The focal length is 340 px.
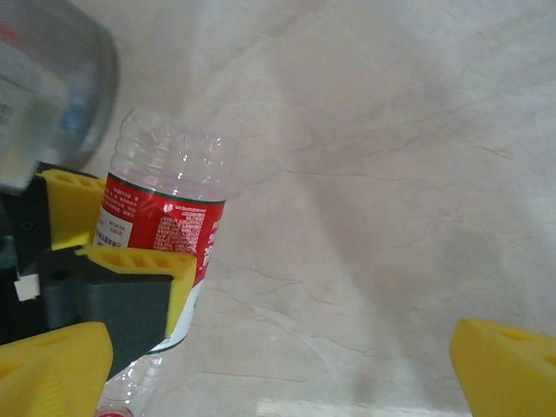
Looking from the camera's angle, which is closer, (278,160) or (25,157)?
(25,157)

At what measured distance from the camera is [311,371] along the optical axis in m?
0.238

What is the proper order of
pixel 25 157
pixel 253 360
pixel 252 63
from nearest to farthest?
pixel 25 157 < pixel 253 360 < pixel 252 63

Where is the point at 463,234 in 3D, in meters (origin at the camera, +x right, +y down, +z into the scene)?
(0.113, 0.015, 0.202)

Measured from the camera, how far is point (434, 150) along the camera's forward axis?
0.214 m

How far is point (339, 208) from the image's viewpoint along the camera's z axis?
24.1cm

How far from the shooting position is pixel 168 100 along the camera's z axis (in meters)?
0.337

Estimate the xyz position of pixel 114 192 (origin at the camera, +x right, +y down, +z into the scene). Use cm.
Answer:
(-7.8, -0.9, 16.6)

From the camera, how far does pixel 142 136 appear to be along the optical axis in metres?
0.169

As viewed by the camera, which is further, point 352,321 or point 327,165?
point 327,165

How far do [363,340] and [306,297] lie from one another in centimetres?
4.8

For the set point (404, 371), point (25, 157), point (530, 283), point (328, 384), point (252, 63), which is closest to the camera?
point (25, 157)

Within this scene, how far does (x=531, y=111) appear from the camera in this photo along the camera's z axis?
0.630 feet

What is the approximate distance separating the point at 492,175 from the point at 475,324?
0.479ft

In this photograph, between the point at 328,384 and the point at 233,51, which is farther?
the point at 233,51

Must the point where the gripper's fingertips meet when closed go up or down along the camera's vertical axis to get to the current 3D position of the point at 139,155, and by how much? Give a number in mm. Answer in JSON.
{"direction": "up", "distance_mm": 62}

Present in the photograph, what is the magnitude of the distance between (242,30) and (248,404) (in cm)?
31.0

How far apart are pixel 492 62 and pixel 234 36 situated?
0.207 metres

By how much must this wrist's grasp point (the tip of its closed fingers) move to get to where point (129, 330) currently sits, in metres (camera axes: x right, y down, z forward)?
(-0.061, 0.014, 0.046)

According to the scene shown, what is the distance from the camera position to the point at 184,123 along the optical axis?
32.3 cm

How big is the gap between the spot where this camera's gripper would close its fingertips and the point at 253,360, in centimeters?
18.8

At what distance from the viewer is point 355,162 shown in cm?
23.9

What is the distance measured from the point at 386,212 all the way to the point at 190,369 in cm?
20.8

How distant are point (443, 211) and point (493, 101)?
0.234 ft

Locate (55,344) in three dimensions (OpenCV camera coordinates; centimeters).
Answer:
(-5.0, 3.1, 7.7)

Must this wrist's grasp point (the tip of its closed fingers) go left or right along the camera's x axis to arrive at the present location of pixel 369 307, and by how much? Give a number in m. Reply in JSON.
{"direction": "right", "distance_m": 0.061}

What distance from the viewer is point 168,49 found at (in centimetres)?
34.6
